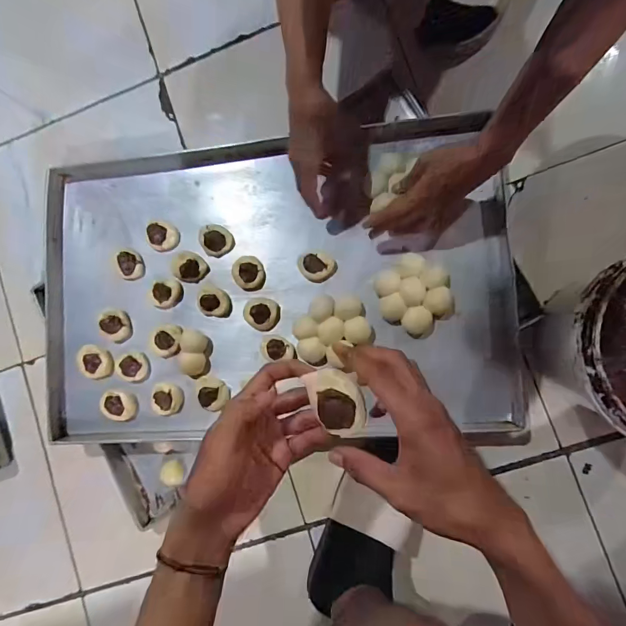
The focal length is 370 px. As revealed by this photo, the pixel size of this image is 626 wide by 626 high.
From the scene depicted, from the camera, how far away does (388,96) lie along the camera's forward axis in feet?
1.944

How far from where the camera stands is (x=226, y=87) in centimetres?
77.5

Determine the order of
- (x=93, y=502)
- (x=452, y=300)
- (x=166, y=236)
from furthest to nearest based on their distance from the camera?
(x=93, y=502) → (x=166, y=236) → (x=452, y=300)

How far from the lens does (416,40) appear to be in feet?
1.954

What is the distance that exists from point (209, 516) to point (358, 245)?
1.320ft

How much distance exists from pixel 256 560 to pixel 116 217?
59.9 cm

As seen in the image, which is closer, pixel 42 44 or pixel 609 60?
pixel 609 60

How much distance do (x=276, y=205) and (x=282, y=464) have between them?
0.390m

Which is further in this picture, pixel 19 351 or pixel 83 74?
pixel 83 74

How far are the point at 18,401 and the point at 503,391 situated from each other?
2.600 feet

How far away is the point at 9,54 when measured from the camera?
2.494ft

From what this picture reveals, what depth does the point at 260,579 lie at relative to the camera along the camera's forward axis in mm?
576

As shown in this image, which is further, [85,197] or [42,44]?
[42,44]

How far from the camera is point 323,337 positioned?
1.771ft

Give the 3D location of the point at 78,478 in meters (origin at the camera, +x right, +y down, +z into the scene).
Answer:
(-0.412, 0.291, 0.647)

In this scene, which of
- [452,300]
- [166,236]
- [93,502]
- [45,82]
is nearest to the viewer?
[452,300]

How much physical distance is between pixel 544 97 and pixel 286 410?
43.1cm

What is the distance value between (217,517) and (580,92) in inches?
33.26

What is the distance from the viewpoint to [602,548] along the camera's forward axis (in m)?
0.516

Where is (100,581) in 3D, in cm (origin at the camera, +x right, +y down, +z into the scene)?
(-36.3, 45.9, 62.9)

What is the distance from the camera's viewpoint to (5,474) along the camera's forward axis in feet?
2.064

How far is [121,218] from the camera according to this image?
607 mm

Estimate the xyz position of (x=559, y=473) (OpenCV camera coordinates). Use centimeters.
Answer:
(36.0, 23.4, 53.9)
